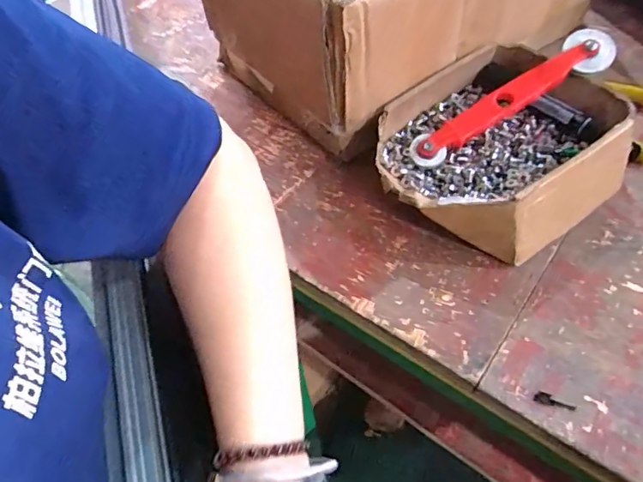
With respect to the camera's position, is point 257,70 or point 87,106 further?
point 257,70

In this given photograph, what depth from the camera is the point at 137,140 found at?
9.39 inches

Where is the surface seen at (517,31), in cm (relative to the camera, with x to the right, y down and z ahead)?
(20.1, -21.5, 51.1)

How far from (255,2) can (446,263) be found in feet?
0.906

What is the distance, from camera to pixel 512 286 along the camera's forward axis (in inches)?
15.47

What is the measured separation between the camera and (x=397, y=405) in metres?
0.528

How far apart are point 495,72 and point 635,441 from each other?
341 millimetres

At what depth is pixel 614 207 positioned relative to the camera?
1.420 ft

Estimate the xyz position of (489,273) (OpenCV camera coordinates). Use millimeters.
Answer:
(135, 26, 401)

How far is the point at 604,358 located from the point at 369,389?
25.2 centimetres

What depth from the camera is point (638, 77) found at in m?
0.532

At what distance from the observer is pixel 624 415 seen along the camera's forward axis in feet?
1.082

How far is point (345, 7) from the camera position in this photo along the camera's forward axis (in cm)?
35.7

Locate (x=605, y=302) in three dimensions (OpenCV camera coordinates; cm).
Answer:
(21.6, 4.7, 37.8)

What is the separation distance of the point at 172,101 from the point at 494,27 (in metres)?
0.363

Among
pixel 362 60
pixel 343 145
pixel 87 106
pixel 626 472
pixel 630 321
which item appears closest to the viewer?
pixel 87 106

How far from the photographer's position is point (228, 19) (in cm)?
49.5

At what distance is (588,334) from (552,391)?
0.186ft

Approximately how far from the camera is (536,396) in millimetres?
340

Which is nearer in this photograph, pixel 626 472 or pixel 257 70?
pixel 626 472

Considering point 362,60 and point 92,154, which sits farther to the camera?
point 362,60

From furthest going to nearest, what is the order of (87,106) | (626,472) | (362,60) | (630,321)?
(362,60)
(630,321)
(626,472)
(87,106)

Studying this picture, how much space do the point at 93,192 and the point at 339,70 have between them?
24.2cm
